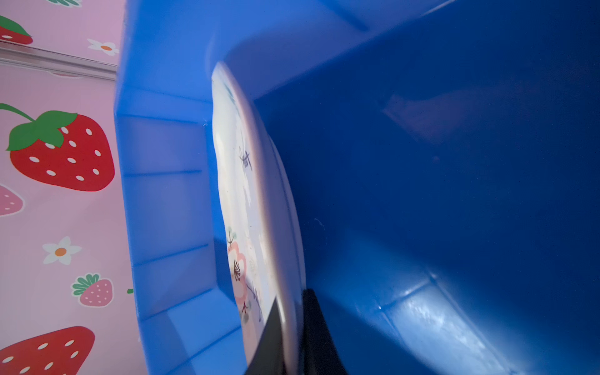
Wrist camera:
gripper advance to level with the blue plastic bin at pixel (428, 107) (cm): 3.3
tool-frame planar gripper move to the blue plastic bin at pixel (428, 107) (cm; use signs: + is right and down): [+5.9, -7.4]
